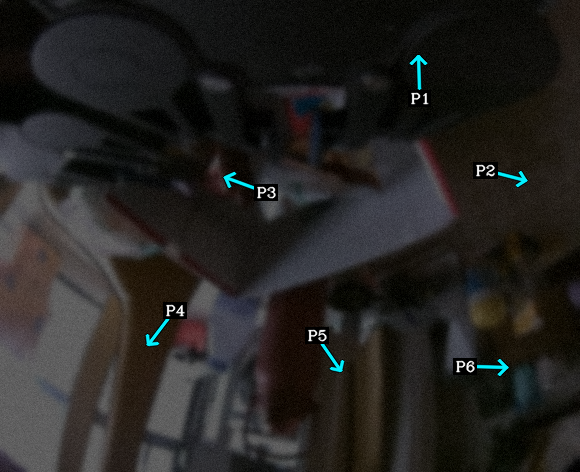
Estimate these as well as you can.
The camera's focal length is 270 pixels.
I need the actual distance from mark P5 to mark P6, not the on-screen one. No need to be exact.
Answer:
Approx. 37 in.
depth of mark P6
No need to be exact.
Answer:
Approx. 36 in.
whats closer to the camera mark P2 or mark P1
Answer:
Mark P1.
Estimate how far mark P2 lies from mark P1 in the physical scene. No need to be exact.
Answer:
Approx. 14 in.
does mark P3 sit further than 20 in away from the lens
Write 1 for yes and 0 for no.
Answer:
0
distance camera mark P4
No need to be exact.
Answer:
Approx. 22 in.
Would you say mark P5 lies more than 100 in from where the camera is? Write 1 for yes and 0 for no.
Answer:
0
